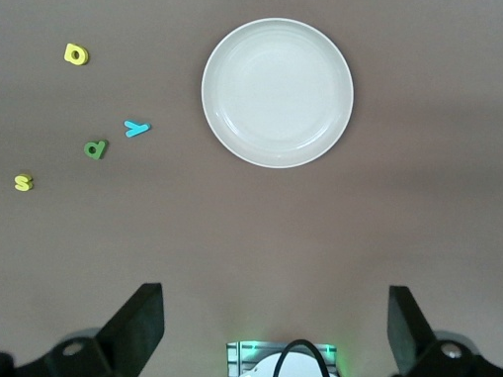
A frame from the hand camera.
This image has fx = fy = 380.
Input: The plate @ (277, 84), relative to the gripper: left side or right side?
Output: left
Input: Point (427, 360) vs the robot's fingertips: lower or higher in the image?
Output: lower
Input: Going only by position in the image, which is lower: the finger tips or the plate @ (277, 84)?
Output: the finger tips
